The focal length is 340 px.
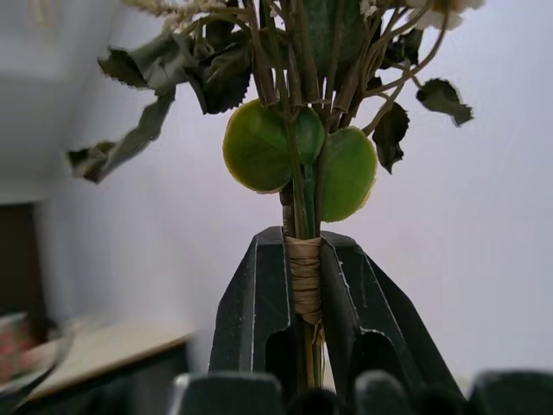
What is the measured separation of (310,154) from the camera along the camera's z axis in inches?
3.65

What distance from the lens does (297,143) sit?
92mm

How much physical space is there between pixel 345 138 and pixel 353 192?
16 millimetres

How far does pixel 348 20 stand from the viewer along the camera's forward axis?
90 millimetres

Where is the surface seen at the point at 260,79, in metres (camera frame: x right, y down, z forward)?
(-0.003, -0.035, 0.092)

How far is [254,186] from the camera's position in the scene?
9.8cm

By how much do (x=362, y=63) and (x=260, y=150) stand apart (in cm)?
3.8

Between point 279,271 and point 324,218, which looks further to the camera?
point 324,218

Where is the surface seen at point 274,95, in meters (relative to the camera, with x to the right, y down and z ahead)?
(0.001, -0.031, 0.093)

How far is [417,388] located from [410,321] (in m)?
0.01

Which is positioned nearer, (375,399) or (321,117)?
(375,399)

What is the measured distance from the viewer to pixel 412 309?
6.7 centimetres

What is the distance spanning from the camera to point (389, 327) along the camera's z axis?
63mm

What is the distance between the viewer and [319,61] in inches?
3.65

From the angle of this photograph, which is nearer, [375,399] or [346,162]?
[375,399]

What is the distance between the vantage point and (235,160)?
0.10 meters

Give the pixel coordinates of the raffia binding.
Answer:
[302, 276]
